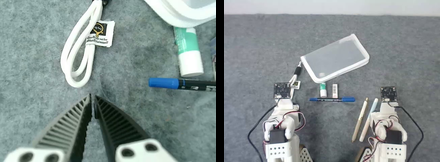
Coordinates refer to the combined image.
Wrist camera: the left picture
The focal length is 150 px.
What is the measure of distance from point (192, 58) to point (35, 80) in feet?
0.510

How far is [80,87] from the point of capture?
155 mm

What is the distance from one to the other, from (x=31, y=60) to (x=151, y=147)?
0.142 m

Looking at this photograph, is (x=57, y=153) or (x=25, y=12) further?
(x=25, y=12)

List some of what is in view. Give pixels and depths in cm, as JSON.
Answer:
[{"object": "small printed tag", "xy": [100, 33], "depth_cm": 16.0}]

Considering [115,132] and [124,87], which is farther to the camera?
[124,87]

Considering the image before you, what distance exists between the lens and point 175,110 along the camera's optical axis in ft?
0.502

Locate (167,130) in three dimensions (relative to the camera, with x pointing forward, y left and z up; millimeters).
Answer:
(149, -58, -48)

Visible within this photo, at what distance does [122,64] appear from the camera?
0.161 meters

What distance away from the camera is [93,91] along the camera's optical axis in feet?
0.507

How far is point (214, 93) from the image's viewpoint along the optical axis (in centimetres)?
15.7

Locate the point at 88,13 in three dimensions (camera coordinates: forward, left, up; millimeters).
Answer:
(157, 19, 69)

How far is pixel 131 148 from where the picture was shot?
0.074 m

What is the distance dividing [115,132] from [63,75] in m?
0.091

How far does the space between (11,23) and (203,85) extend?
203 mm

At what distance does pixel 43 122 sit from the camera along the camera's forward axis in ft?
0.484

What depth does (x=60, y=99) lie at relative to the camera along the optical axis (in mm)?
152

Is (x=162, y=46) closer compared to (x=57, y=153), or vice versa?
(x=57, y=153)
